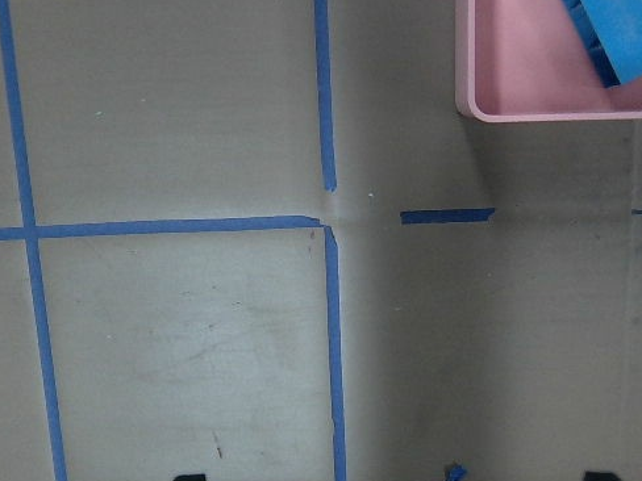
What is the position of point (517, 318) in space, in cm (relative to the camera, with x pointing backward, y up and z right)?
(-48.8, -6.3, 15.9)

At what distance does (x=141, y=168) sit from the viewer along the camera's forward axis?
0.49 m

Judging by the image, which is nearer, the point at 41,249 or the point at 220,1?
the point at 220,1

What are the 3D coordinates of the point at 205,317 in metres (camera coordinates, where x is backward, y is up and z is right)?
(-0.504, -0.063, -0.093)

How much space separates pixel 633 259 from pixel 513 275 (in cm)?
9.5

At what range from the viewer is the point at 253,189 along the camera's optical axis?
484 millimetres

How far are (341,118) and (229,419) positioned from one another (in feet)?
0.87

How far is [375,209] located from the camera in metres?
0.48

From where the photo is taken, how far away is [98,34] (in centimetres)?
47.0

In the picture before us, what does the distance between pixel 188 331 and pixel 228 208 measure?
0.353 ft

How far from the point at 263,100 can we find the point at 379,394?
0.833 ft

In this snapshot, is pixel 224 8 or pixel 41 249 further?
pixel 41 249

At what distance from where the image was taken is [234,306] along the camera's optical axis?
1.645ft

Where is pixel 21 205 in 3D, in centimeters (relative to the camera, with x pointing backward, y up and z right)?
(-49.9, 2.7, -23.5)

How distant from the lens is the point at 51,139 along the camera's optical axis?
48.8cm

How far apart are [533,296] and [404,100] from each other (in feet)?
0.61

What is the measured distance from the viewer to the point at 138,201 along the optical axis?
1.615 ft

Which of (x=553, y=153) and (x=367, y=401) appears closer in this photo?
(x=553, y=153)

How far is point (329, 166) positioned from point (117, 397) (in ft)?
0.86

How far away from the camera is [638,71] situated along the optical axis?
1.373 feet

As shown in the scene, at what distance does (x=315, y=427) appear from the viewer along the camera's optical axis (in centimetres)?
51.3
